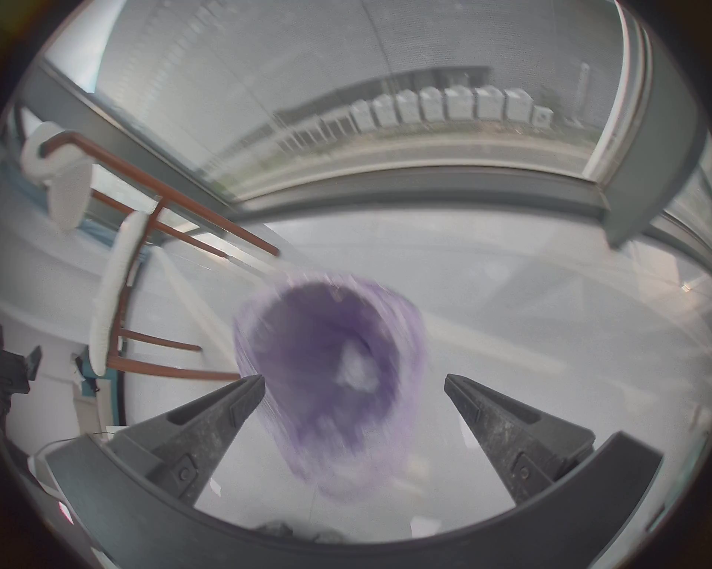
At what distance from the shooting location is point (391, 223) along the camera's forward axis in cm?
47.6

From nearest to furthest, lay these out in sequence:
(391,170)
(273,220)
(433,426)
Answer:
(433,426)
(391,170)
(273,220)

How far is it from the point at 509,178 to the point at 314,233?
21.38 inches

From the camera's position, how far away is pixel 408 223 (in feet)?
1.498

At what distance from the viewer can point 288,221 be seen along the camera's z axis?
64.9 centimetres

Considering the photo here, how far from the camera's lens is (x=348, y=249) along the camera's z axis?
503 millimetres

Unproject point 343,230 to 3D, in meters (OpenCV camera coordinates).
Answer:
(-0.033, -0.157, 0.529)

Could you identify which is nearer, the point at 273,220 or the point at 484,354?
the point at 484,354

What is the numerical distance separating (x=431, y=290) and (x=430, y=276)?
0.110 ft

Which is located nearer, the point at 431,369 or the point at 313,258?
the point at 431,369

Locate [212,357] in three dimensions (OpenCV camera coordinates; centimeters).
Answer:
(-57.0, 28.2, 62.7)

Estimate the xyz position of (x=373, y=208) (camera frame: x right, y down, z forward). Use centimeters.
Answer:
(5.2, -21.9, 51.3)

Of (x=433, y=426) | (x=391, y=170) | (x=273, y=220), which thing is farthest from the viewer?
(x=273, y=220)

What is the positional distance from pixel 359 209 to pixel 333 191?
0.321ft

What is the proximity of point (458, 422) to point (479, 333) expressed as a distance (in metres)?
0.177

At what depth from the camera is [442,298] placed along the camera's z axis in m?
0.375

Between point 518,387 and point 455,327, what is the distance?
17.5 centimetres

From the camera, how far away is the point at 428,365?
1.143 ft

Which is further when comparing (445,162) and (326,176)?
(326,176)

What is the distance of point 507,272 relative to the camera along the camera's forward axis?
0.333 meters

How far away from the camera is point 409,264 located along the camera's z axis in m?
0.425

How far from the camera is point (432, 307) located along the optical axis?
0.377 meters

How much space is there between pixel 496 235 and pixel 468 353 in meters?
0.267
